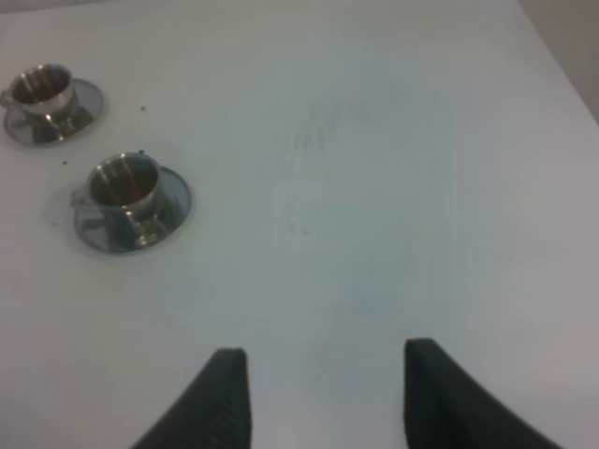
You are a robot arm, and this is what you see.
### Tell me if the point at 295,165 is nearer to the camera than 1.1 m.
Yes

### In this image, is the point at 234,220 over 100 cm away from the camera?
No

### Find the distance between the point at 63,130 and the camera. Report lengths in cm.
54.9 cm

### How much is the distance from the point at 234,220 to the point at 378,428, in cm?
20.4 cm

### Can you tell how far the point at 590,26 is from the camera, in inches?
27.4 in

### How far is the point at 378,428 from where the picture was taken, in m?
0.357 m

